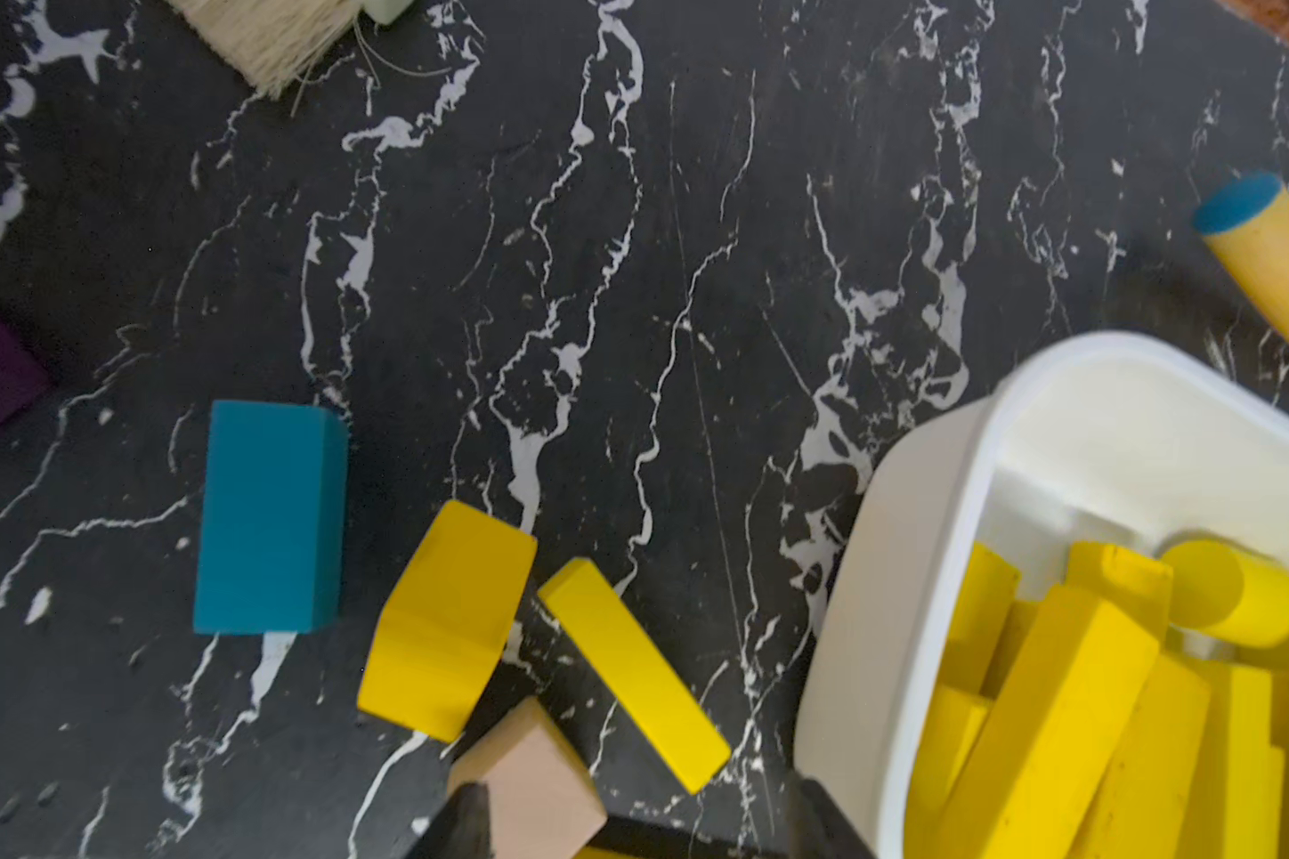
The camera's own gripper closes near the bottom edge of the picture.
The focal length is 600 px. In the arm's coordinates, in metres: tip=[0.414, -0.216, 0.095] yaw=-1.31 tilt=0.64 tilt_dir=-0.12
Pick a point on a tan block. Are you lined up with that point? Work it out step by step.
Tan block: at (545, 805)
Going straight down, the gripper lands at: (568, 693)
Gap right in the picture: about -0.010 m
Gap up in the picture: about -0.017 m
Picture right, in the arm's axes = (cos(yaw), sin(yaw)) = (cos(-1.31), sin(-1.31)) = (0.258, -0.966)
Picture up, in the arm's axes = (-sin(yaw), cos(yaw)) = (0.966, 0.258)
Move = gap right * picture right + gap up * picture up = -0.010 * (0.258, -0.966) + (-0.017) * (0.966, 0.258) = (-0.019, 0.005) m
Goal = tip + move = (0.414, -0.216) + (-0.019, 0.005) = (0.395, -0.211) m
Distance to move = sqrt((-0.019)^2 + 0.005^2) = 0.01965 m
Lined up (within 0.02 m)? 0.01965 < 0.02, so yes
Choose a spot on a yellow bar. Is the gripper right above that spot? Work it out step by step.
Yellow bar: at (580, 596)
Going straight down, the gripper lands at: (568, 693)
Gap right in the picture: about -0.001 m
Gap up in the picture: about 0.028 m
Picture right, in the arm's axes = (cos(yaw), sin(yaw)) = (cos(-1.31), sin(-1.31)) = (0.258, -0.966)
Picture up, in the arm's axes = (-sin(yaw), cos(yaw)) = (0.966, 0.258)
Move = gap right * picture right + gap up * picture up = -0.001 * (0.258, -0.966) + 0.028 * (0.966, 0.258) = (0.027, 0.008) m
Goal = tip + move = (0.414, -0.216) + (0.027, 0.008) = (0.441, -0.208) m
Distance to move = sqrt(0.027^2 + 0.008^2) = 0.028 m
Lined up (within 0.02 m)? 0.028 >= 0.02, so no
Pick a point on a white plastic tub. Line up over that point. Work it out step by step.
White plastic tub: at (1120, 449)
Going straight down, the gripper lands at: (568, 693)
Gap right in the picture: about 0.159 m
Gap up in the picture: about 0.066 m
Picture right, in the arm's axes = (cos(yaw), sin(yaw)) = (cos(-1.31), sin(-1.31)) = (0.258, -0.966)
Picture up, in the arm's axes = (-sin(yaw), cos(yaw)) = (0.966, 0.258)
Move = gap right * picture right + gap up * picture up = 0.159 * (0.258, -0.966) + 0.066 * (0.966, 0.258) = (0.105, -0.137) m
Goal = tip + move = (0.414, -0.216) + (0.105, -0.137) = (0.519, -0.353) m
Distance to move = sqrt(0.105^2 + (-0.137)^2) = 0.173 m
Lined up to begin with (within 0.02 m)? 0.173 >= 0.02, so no
